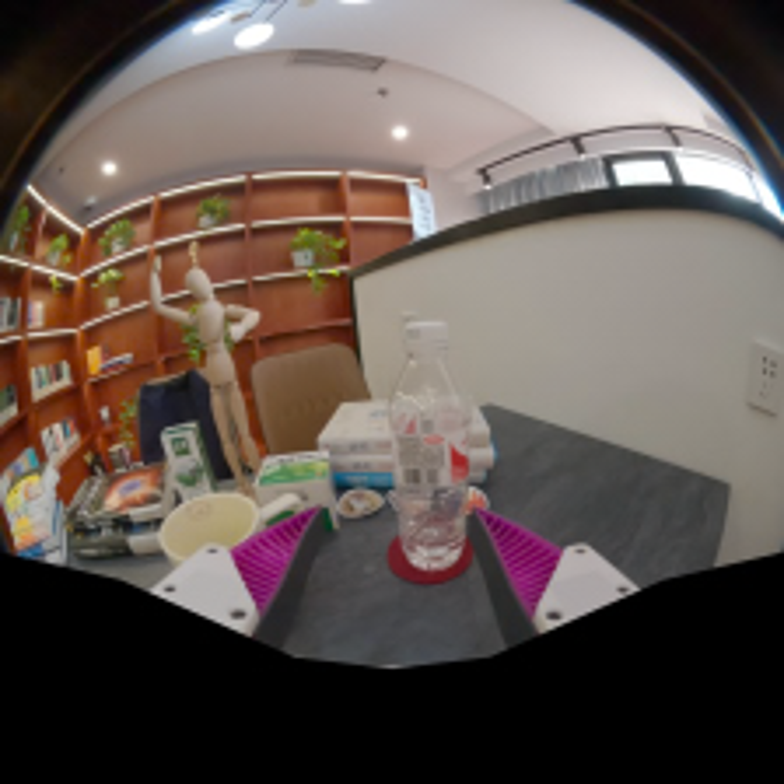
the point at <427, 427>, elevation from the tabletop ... 16 cm
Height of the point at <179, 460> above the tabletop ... 9 cm
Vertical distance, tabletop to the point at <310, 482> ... 7 cm
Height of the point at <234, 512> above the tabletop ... 10 cm
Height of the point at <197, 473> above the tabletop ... 7 cm
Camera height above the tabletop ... 24 cm
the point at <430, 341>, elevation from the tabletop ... 21 cm
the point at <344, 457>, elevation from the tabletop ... 5 cm
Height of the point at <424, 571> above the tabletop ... 0 cm
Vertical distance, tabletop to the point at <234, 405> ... 15 cm
